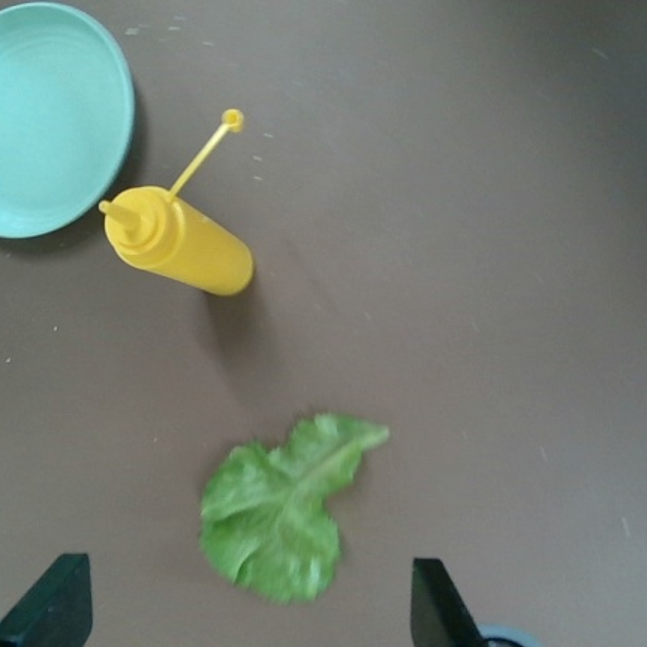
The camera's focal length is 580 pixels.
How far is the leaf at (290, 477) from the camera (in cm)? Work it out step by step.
Actual size ~ 14.6 cm
Edges: (247, 588), (315, 415)
Size in pixels = sqrt((315 - 247)**2 + (588 - 415)**2) = 186 px
Depth = focal length * actual size / size in pixels = 580 * 14.6 / 186 = 45.5 cm
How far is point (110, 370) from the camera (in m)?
0.489
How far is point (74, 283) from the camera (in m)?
0.497
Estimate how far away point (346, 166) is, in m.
0.448
